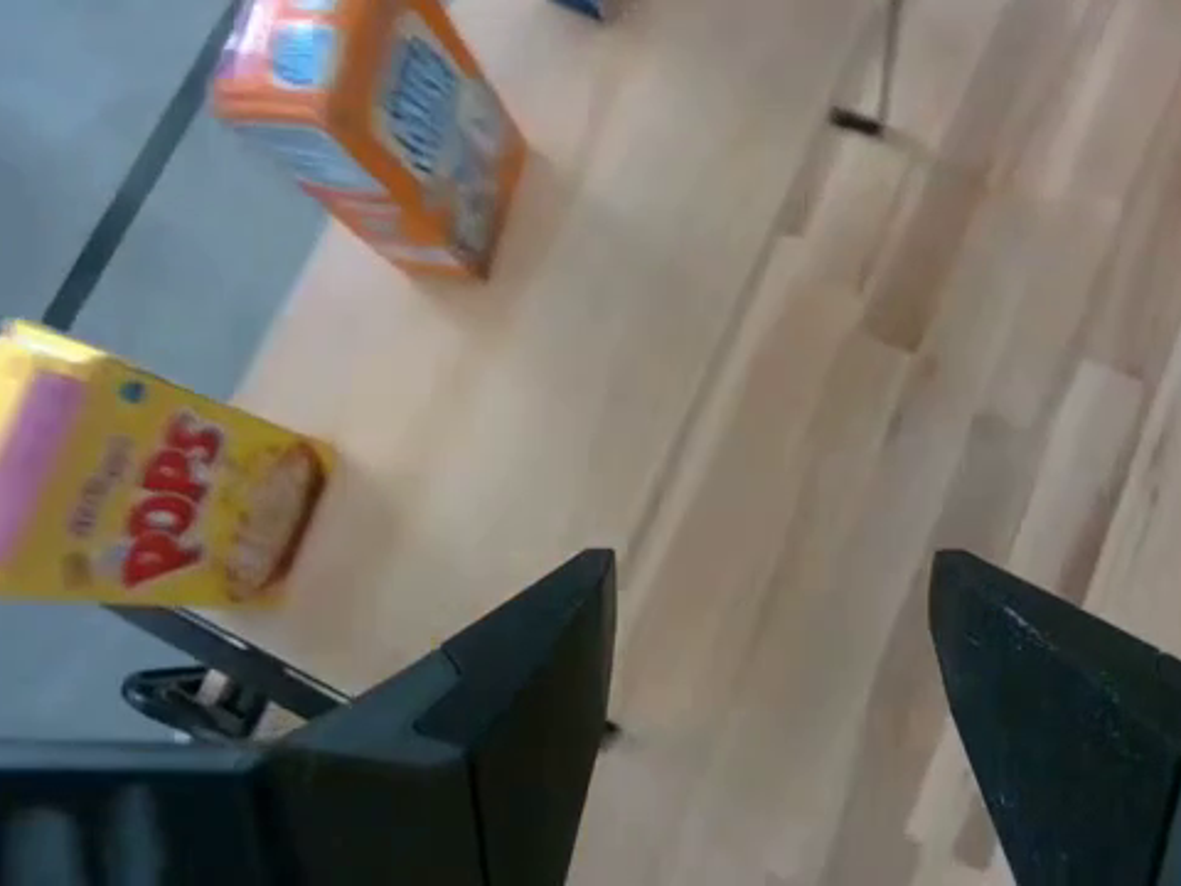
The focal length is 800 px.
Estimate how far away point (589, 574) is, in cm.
9.7
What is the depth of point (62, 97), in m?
1.728
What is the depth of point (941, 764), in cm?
42.0
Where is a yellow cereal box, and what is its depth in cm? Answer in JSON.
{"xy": [119, 493], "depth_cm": 24.3}
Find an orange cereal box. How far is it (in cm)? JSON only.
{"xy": [353, 89], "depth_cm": 24.6}
